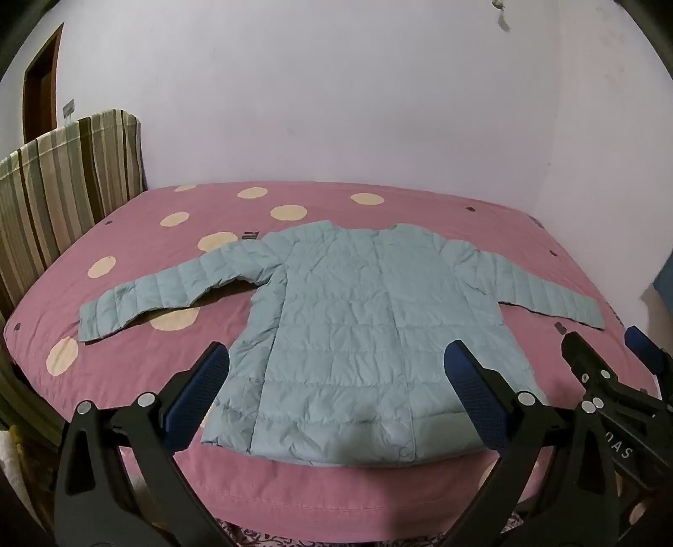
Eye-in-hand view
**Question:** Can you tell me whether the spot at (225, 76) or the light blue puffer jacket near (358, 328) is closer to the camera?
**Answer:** Looking at the spot at (225, 76) and the light blue puffer jacket near (358, 328), the camera sits closer to the light blue puffer jacket near (358, 328).

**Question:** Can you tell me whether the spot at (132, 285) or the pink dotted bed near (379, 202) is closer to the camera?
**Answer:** Looking at the spot at (132, 285) and the pink dotted bed near (379, 202), the camera sits closer to the spot at (132, 285).

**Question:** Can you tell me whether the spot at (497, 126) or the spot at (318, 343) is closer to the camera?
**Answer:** Looking at the spot at (497, 126) and the spot at (318, 343), the camera sits closer to the spot at (318, 343).

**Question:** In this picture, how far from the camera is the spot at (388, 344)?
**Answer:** The z-distance from the camera to the spot at (388, 344) is 0.357 m.

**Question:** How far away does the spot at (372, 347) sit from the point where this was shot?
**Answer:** The spot at (372, 347) has a depth from the camera of 0.352 m.

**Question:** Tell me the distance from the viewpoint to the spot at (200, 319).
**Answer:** Along the camera's viewing axis, the spot at (200, 319) is 0.393 m out.

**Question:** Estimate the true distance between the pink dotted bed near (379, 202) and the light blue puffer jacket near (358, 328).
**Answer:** Going straight from the pink dotted bed near (379, 202) to the light blue puffer jacket near (358, 328) covers 0.519 m.

